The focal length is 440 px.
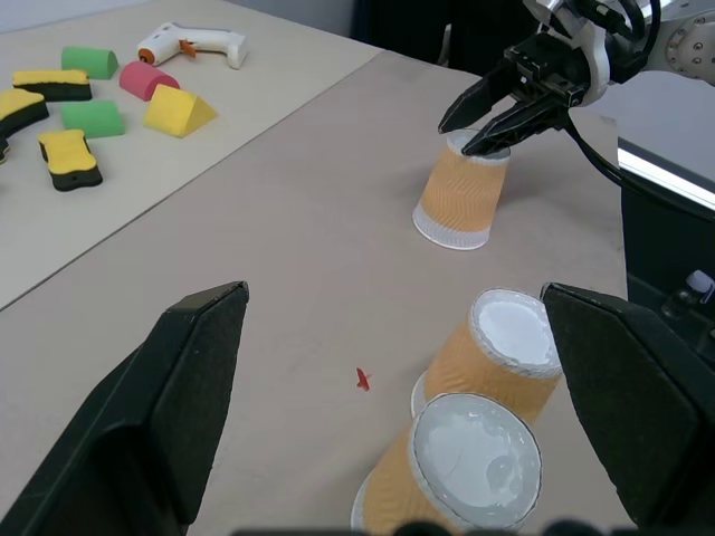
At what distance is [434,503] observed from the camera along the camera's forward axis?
0.146 m

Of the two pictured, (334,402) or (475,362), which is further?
(334,402)

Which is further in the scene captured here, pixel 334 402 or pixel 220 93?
pixel 220 93

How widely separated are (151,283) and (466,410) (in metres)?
0.227

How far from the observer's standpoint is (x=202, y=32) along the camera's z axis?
0.599m

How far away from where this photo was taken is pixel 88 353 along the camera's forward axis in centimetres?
25.2

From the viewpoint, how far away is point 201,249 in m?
0.329

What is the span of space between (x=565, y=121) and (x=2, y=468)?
401mm

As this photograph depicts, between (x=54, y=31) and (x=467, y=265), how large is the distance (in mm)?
626

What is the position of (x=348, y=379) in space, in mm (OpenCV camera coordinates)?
(-7, 65, 267)

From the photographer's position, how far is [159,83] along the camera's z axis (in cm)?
49.0

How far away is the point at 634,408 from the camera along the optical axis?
0.072 metres

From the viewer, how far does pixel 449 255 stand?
1.225ft

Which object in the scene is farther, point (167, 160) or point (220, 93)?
point (220, 93)

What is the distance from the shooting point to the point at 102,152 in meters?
0.400

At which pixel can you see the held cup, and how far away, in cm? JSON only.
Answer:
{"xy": [458, 201], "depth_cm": 36.3}

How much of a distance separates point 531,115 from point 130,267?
0.307 metres

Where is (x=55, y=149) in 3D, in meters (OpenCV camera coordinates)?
(-0.250, -0.100, 0.357)
